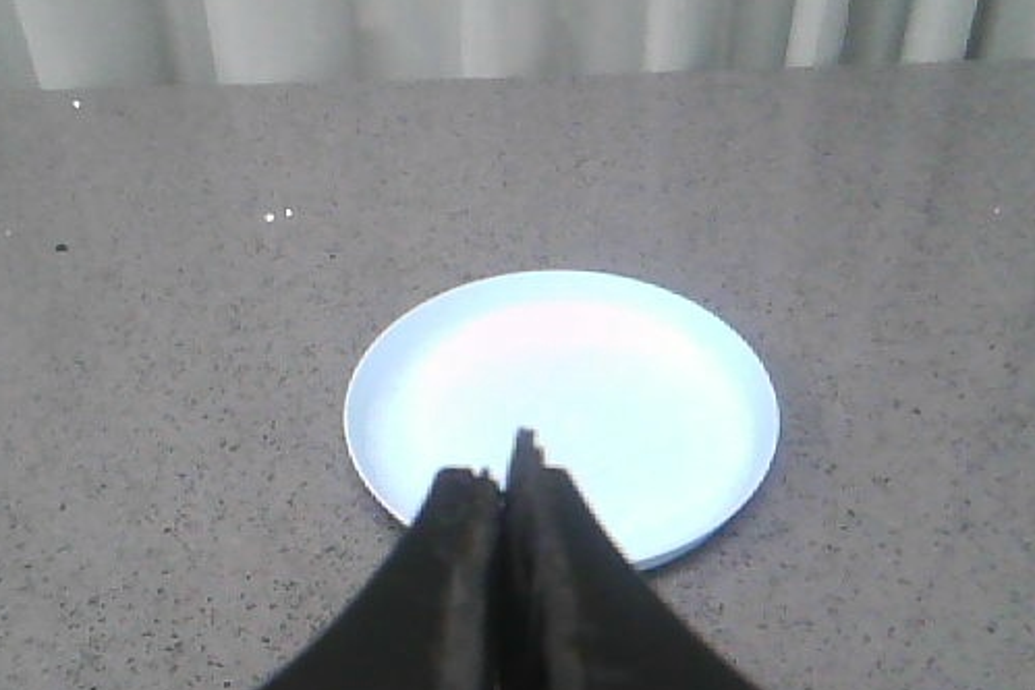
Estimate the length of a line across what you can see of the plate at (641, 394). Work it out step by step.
Physical size ≈ 18.3 cm
Edges: (355, 370), (775, 448)
Size in pixels = √((775 - 355)² + (448 - 370)²) = 427 px
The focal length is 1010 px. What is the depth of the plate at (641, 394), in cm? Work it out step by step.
Distance = focal length × physical size / size in pixels = 1010 × 18.3 / 427 = 43.3 cm
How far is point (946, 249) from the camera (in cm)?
54.4
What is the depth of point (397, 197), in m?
0.608
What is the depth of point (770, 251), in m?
0.551
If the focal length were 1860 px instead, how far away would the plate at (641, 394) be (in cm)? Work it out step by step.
Distance = focal length × physical size / size in pixels = 1860 × 18.3 / 427 = 79.7 cm
